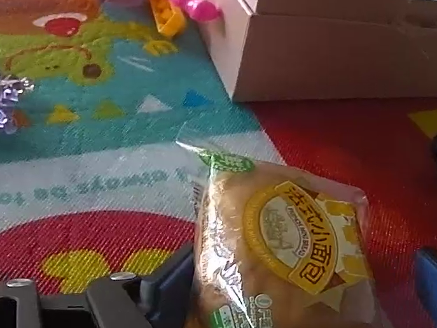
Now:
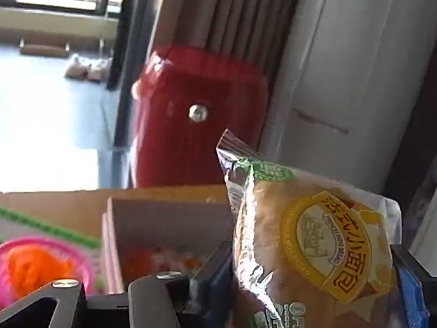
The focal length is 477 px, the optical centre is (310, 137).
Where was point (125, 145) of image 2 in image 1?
out of view
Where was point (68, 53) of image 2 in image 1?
out of view
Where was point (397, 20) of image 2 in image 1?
out of view
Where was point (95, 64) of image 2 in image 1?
out of view
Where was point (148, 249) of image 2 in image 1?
out of view
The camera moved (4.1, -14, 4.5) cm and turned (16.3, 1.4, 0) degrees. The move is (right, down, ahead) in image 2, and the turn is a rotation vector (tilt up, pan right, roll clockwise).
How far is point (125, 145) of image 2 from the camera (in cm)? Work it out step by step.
Same point in image 1: out of view, so can't triangulate
Depth ≈ 153.7 cm
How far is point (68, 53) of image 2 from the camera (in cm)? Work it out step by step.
Same point in image 1: out of view, so can't triangulate
Depth ≈ 231.9 cm
